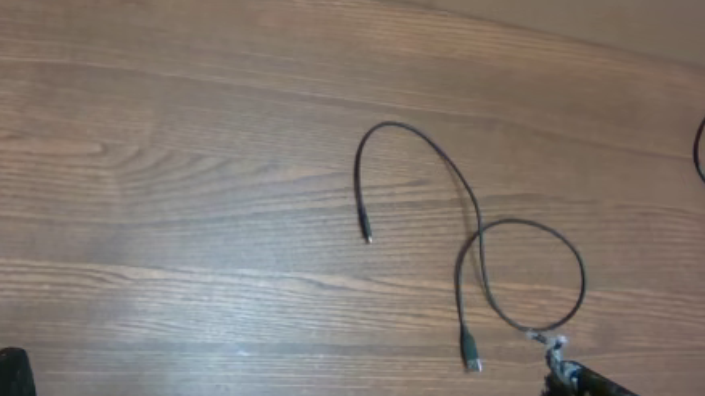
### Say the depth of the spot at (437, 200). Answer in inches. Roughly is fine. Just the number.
26

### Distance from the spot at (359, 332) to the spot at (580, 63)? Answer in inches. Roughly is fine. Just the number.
22

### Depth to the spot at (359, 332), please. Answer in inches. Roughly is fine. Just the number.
22

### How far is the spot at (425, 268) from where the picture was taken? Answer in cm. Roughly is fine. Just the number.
62

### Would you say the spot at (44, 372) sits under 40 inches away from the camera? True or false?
true

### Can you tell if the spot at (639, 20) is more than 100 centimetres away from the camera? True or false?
false

